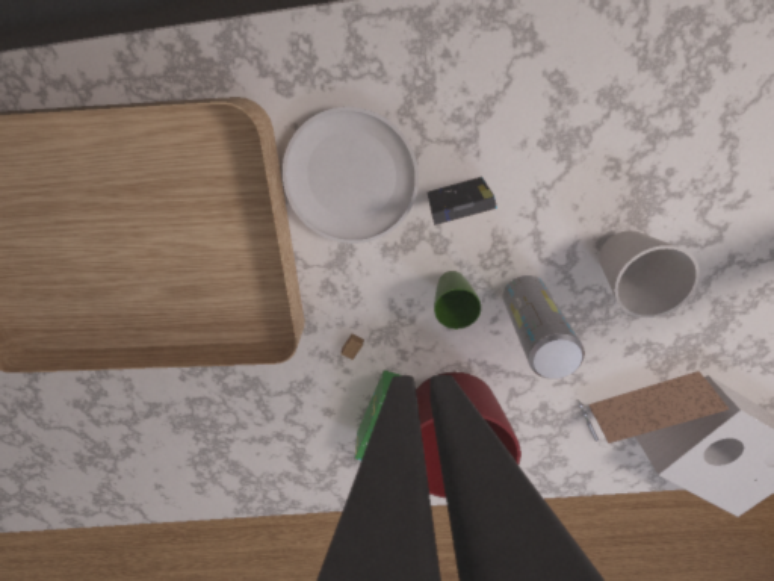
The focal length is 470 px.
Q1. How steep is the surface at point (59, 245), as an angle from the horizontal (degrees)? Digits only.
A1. 0

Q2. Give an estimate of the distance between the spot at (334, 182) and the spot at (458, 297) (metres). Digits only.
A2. 0.196

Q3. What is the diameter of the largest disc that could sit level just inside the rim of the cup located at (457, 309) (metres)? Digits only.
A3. 0.048

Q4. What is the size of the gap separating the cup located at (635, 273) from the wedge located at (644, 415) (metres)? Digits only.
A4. 0.174

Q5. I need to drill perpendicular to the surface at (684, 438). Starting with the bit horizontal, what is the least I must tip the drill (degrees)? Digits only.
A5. 0

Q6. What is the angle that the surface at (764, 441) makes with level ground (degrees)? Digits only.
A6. 0

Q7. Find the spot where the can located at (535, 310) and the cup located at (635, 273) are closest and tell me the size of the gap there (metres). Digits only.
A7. 0.053

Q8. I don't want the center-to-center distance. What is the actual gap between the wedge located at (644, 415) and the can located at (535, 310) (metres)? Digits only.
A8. 0.177

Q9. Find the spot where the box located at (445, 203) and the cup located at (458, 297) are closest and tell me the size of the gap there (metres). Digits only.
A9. 0.077

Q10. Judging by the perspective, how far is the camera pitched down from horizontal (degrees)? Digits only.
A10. 62

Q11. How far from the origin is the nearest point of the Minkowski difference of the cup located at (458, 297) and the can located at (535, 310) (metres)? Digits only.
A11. 0.037

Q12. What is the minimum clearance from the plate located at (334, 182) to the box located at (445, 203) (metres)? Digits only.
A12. 0.011

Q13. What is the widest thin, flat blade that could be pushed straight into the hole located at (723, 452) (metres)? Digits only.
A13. 0.048

